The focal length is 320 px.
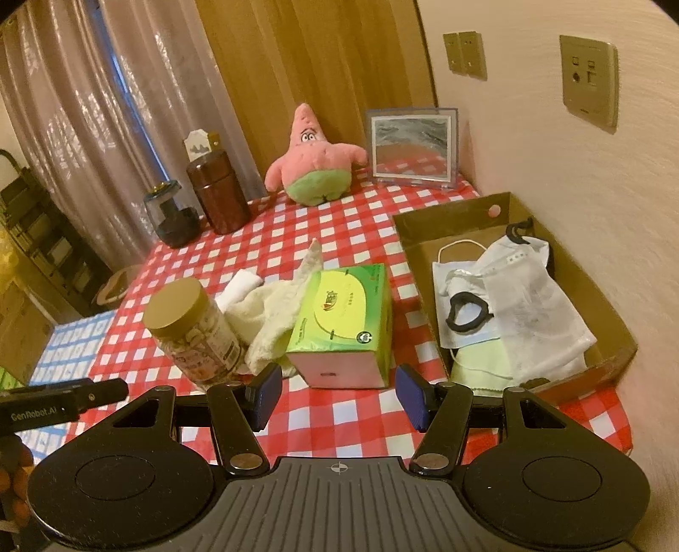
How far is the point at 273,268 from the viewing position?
59.0 centimetres

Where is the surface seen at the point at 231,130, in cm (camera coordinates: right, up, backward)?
(-57.1, 86.2, -146.0)

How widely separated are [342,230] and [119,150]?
1669mm

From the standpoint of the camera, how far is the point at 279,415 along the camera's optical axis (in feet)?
1.187

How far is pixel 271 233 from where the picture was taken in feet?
2.245

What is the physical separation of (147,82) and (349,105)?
1.334m

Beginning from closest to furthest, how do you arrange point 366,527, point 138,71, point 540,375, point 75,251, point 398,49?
point 366,527 → point 540,375 → point 398,49 → point 138,71 → point 75,251

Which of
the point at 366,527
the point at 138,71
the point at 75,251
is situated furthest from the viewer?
the point at 75,251

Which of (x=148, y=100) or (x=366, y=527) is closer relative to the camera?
(x=366, y=527)

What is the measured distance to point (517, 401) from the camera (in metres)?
0.083

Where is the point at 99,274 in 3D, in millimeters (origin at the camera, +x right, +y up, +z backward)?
(-1852, 140, -1956)

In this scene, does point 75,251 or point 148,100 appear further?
point 75,251

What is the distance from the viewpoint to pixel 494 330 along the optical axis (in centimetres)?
32.9

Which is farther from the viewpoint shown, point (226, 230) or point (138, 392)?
point (226, 230)

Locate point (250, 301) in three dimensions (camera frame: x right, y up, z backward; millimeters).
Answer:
(-137, -13, -478)

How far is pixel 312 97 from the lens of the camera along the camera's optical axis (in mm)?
680

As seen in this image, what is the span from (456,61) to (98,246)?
243.1 cm

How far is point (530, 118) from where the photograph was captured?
12.99 inches

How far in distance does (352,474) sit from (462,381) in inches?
11.04

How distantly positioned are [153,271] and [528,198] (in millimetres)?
830

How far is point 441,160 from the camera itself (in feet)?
1.968

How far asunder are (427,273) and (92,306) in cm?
233.6

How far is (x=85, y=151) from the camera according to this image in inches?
53.24
